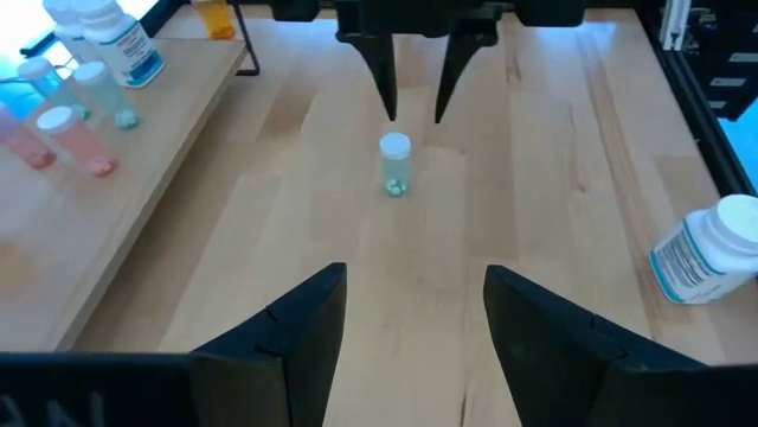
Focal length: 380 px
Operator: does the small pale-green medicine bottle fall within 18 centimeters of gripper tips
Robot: no
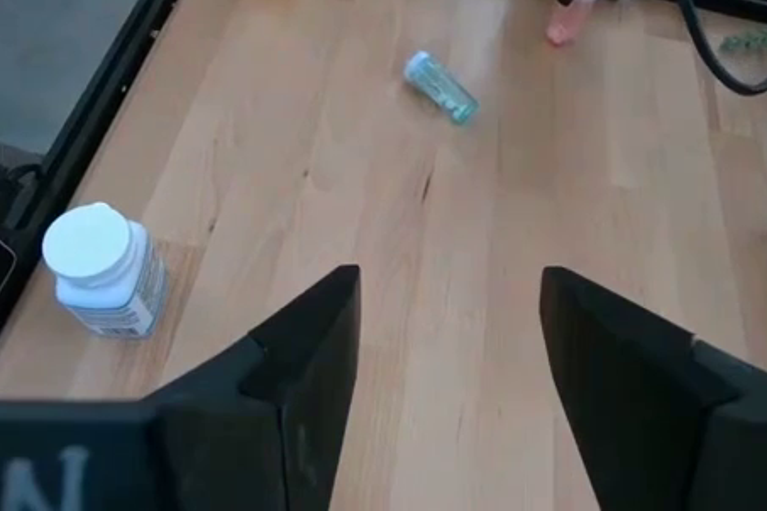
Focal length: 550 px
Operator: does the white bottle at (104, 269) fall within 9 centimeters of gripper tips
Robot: no
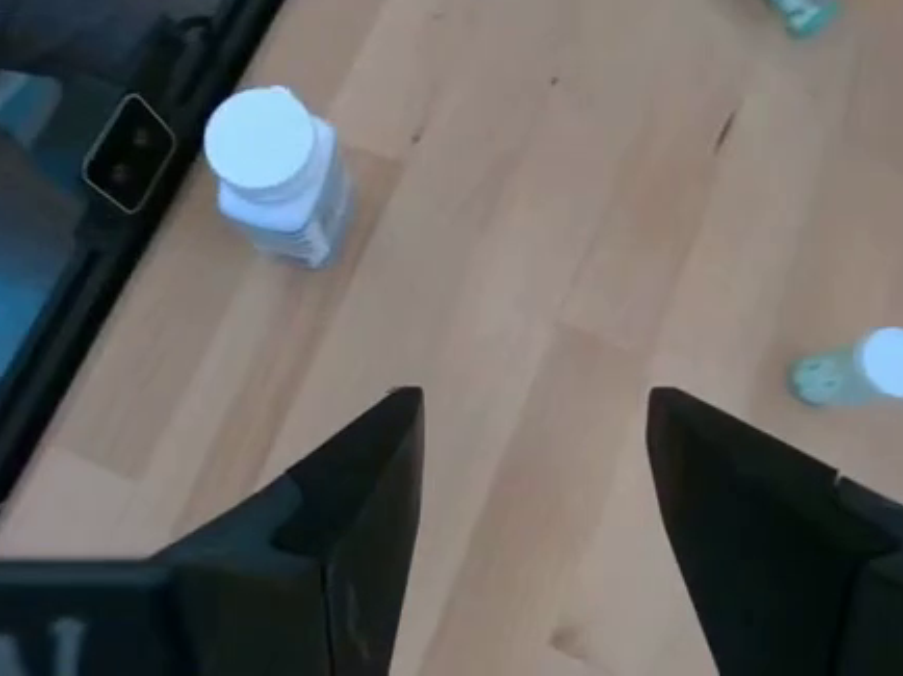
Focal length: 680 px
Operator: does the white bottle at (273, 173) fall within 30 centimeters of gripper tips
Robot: yes
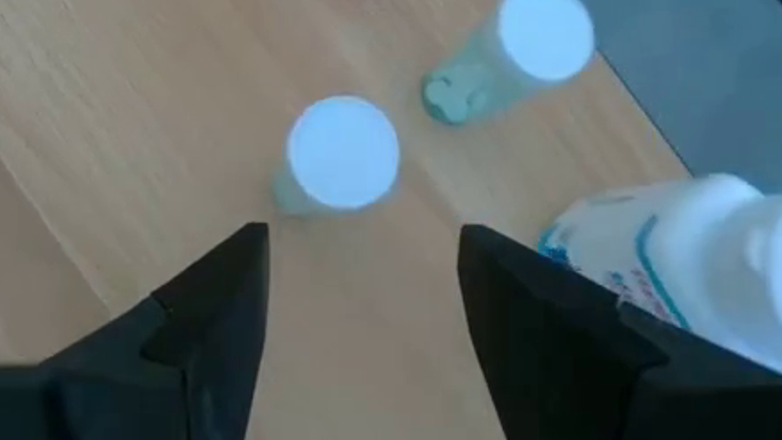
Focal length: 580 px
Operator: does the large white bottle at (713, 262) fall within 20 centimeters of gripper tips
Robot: yes
